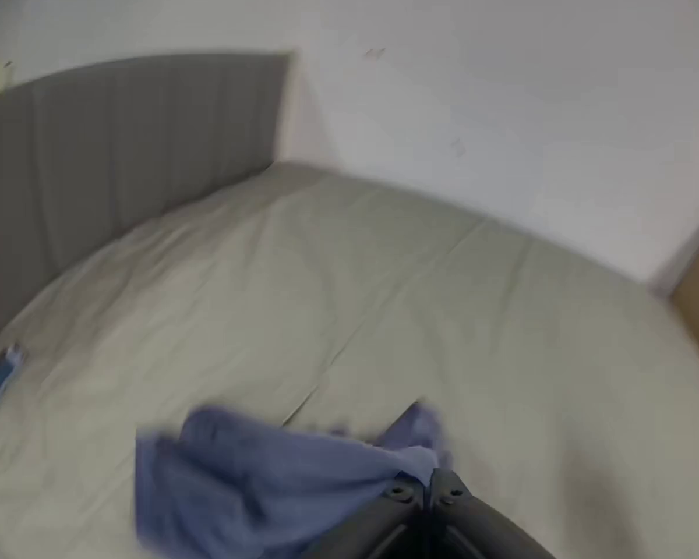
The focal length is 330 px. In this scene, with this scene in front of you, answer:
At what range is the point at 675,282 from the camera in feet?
2.576

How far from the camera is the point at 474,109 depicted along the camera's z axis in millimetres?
854

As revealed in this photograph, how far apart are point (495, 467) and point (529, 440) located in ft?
0.217

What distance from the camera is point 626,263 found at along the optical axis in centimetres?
84.9

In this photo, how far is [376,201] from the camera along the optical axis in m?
0.887

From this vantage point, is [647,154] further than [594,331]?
Yes

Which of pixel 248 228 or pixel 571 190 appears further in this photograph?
pixel 571 190

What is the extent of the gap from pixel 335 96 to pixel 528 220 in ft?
2.416

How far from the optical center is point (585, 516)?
9.04 inches

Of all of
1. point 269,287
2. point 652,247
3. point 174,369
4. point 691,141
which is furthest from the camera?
point 652,247

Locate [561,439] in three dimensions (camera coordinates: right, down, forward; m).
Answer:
(0.259, 0.199, 0.319)

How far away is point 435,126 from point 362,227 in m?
0.459

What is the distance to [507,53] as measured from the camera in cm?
73.7

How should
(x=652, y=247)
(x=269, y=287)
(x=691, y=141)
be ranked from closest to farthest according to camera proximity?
(x=269, y=287), (x=691, y=141), (x=652, y=247)

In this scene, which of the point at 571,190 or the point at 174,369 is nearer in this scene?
the point at 174,369

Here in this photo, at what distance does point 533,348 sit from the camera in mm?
462

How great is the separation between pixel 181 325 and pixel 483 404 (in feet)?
1.352

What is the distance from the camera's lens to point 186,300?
466mm

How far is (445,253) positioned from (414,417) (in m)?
0.435

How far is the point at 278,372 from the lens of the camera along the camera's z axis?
0.379 meters

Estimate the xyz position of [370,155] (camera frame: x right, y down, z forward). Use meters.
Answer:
(0.054, -0.402, 1.041)

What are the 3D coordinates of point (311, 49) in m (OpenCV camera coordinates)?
(-0.167, -0.747, 0.933)

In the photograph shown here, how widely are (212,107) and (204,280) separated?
0.494m
